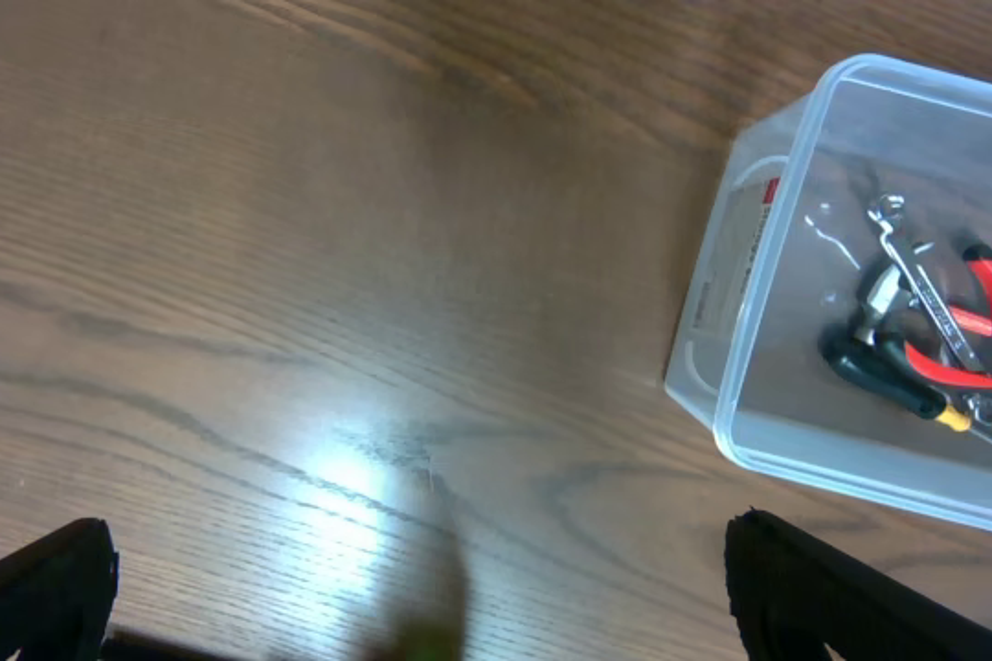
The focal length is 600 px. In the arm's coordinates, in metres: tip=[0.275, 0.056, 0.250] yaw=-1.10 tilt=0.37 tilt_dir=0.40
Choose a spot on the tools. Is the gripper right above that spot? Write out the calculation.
Tools: pixel (943, 325)
Where the gripper would land: (426, 349)
Offset right in the image ≈ 0.313 m
Offset up in the image ≈ 0.017 m
Image right, in the arm's axes = (cos(yaw), sin(yaw)) = (cos(-1.10), sin(-1.10)) = (0.454, -0.891)
Image up, in the arm's axes = (-sin(yaw), cos(yaw)) = (0.891, 0.454)
Move = offset right * image right + offset up * image up = 0.313 * (0.454, -0.891) + 0.017 * (0.891, 0.454) = (0.157, -0.271) m
Target = tip + move = (0.275, 0.056) + (0.157, -0.271) = (0.432, -0.215) m
Length of the move = sqrt(0.157^2 + (-0.271)^2) = 0.313 m
Lined up (within 0.02 m)? 0.313 >= 0.02, so no
